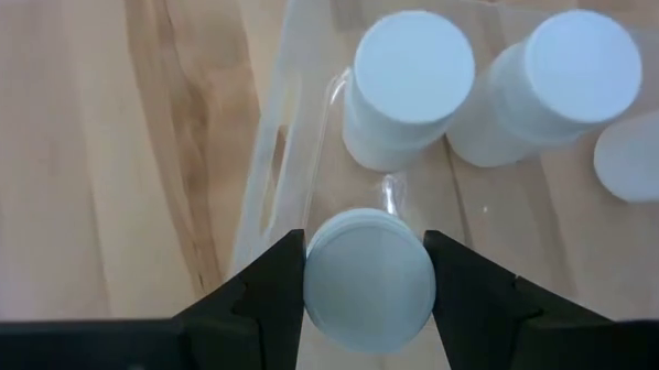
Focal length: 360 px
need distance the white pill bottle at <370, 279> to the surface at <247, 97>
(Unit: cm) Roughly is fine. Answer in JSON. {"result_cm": 10}
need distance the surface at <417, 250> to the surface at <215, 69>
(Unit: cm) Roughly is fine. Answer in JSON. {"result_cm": 12}
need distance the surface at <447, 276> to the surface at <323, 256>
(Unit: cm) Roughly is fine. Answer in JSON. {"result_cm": 3}
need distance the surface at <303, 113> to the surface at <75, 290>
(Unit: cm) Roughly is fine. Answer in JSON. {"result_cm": 12}
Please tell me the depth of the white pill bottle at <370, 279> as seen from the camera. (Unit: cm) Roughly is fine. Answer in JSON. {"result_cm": 9}
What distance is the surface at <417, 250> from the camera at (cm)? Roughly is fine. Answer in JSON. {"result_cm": 9}
